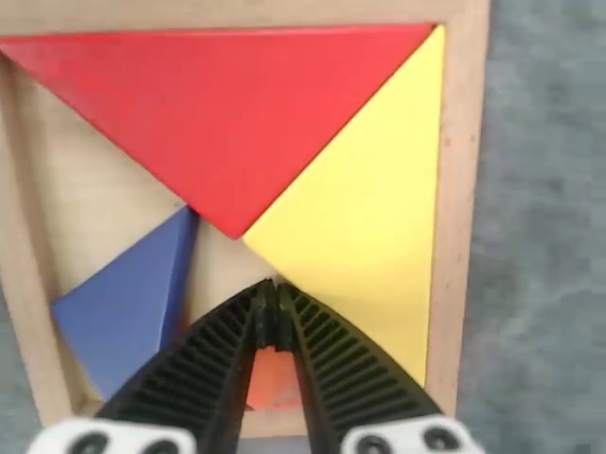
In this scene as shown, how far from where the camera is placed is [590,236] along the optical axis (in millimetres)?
124

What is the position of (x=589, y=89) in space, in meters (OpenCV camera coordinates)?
(0.072, -0.036, 0.111)

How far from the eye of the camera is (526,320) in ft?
0.426

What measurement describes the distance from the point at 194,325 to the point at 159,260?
0.026 metres

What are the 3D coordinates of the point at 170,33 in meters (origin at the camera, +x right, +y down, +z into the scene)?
(-0.034, -0.046, 0.102)

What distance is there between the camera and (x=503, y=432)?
0.141 m

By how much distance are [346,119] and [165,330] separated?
7.9 cm

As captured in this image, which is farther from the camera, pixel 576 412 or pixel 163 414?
pixel 576 412

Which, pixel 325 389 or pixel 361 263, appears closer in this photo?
pixel 325 389

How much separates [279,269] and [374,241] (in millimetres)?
28

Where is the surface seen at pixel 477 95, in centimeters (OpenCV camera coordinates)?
(4.2, -3.4, 11.0)

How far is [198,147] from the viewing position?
109 mm

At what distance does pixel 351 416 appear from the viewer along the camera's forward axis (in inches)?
3.24

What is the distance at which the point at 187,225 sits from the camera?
11.8 centimetres

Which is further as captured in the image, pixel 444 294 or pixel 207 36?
pixel 444 294

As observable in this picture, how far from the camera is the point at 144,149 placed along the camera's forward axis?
0.354 feet

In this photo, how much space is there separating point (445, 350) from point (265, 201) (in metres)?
0.072

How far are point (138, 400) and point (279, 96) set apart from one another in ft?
0.247

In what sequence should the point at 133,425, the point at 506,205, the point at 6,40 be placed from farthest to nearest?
the point at 506,205 → the point at 6,40 → the point at 133,425

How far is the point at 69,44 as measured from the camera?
3.98 inches

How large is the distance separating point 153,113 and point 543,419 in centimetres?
15.1

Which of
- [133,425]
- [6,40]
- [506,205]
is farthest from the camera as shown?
[506,205]

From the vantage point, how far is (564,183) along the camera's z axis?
119 mm
